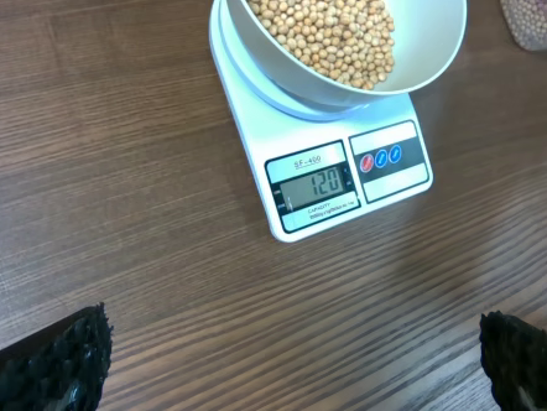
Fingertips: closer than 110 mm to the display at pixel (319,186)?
no
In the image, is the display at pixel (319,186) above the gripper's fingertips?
yes
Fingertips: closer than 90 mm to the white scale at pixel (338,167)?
no
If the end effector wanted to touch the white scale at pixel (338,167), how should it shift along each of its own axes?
right by 25 mm, down by 49 mm and forward by 214 mm
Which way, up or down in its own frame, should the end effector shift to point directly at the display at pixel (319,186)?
down
